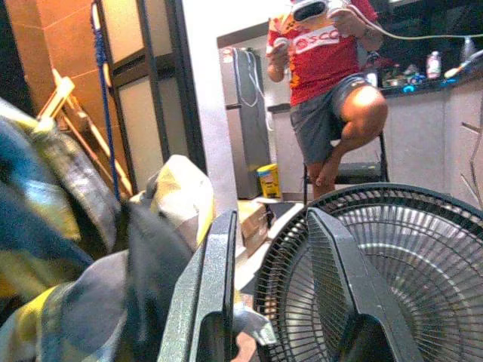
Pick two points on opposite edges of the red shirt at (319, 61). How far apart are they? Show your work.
Real size ≈ 32.2 cm
Edge pixels: (304, 21), (330, 89)
Apparent size = √((330 - 304)² + (89 - 21)²) = 73 px
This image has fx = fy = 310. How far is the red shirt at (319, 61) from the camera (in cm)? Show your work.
Distance from the camera = focal length × real size / apparent size = 310 × 32.2 / 73 = 136.7 cm
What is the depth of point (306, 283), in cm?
42.3
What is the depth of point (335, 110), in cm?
125.8
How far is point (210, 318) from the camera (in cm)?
6.7
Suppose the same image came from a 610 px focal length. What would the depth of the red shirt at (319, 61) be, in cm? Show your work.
Distance from the camera = focal length × real size / apparent size = 610 × 32.2 / 73 = 269.1 cm
